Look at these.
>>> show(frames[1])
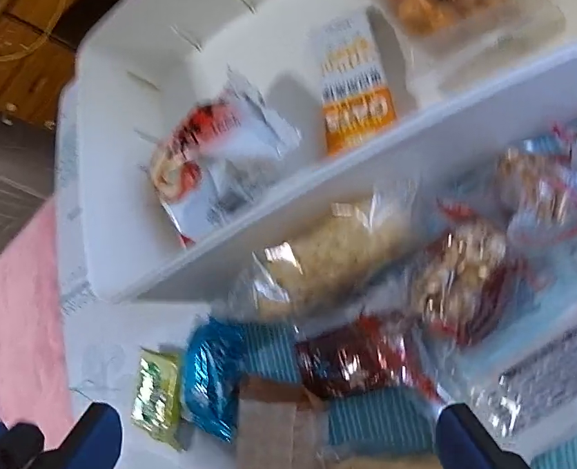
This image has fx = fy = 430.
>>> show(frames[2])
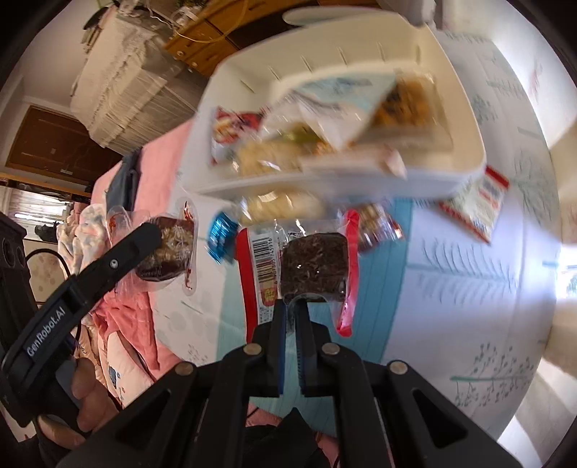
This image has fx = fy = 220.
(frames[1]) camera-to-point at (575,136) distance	16.1 centimeters
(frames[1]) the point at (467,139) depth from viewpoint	16.8 centimeters
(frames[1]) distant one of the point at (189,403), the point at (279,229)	the point at (189,403)
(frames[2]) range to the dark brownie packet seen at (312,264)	12.0 centimeters
